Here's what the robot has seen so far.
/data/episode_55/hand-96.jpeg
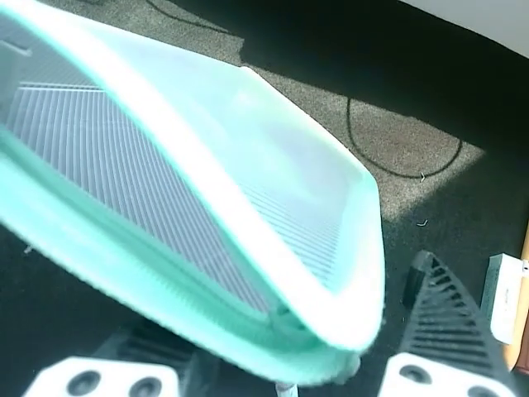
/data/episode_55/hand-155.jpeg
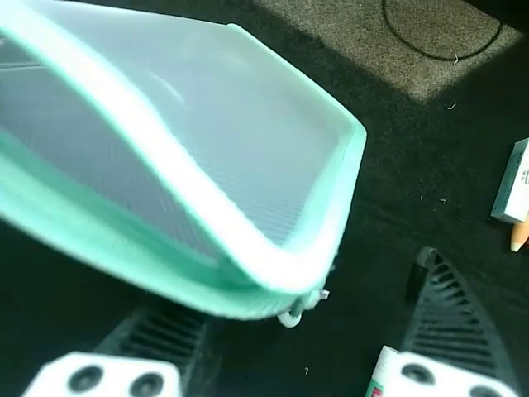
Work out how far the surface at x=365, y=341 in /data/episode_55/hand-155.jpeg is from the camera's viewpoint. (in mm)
~262mm
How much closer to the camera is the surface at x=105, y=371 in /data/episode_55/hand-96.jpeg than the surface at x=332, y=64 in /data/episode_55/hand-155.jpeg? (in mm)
226mm
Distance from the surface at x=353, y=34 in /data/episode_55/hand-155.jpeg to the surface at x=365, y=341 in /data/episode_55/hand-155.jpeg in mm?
~238mm
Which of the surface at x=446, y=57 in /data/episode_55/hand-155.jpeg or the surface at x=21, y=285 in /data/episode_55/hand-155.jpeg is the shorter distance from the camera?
the surface at x=21, y=285 in /data/episode_55/hand-155.jpeg
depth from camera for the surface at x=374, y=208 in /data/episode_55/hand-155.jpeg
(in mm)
~281mm
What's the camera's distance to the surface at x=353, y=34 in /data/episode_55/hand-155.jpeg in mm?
~309mm
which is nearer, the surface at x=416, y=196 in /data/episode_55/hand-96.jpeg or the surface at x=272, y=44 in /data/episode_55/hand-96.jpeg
the surface at x=416, y=196 in /data/episode_55/hand-96.jpeg
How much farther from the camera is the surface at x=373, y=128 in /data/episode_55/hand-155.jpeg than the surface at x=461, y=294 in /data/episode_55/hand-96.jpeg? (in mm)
200mm
